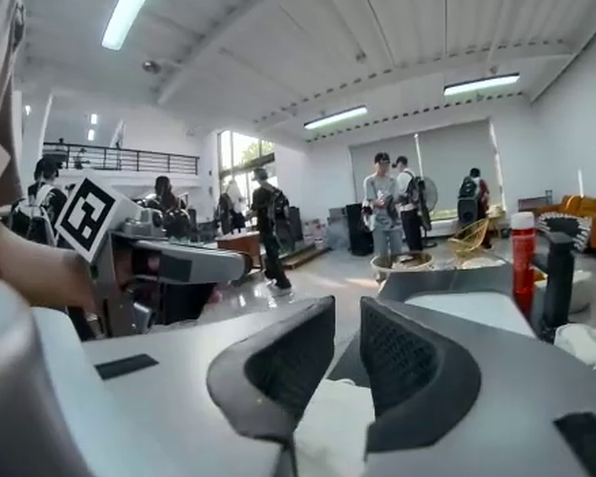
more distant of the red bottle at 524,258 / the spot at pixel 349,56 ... The spot at pixel 349,56
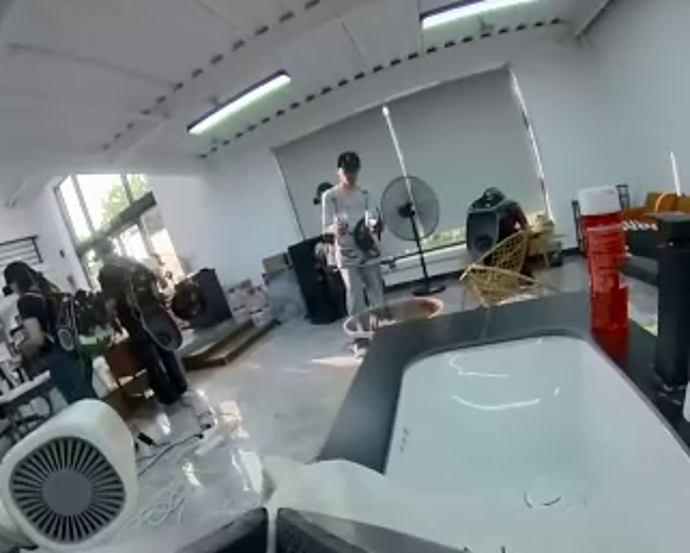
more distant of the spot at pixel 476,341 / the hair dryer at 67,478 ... The spot at pixel 476,341
